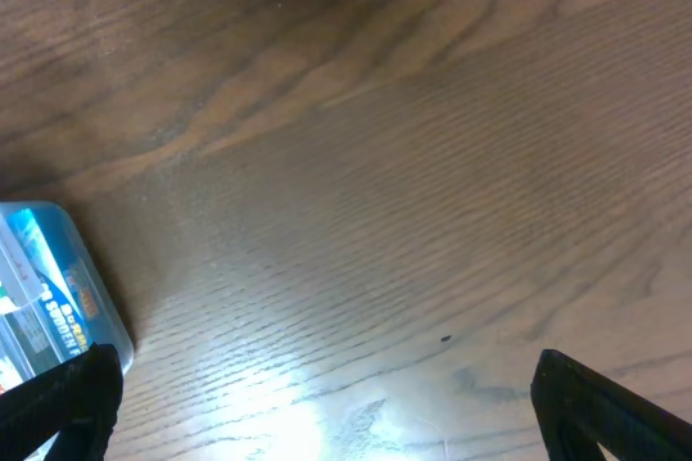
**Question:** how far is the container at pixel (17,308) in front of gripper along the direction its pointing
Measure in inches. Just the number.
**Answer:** 3.5

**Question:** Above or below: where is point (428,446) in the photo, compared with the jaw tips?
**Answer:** below

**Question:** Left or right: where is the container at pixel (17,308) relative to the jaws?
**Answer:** left

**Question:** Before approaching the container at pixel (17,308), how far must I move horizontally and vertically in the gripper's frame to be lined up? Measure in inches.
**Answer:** 5.7 to the left, then 1.7 down

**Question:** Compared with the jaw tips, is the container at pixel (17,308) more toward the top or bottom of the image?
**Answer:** top

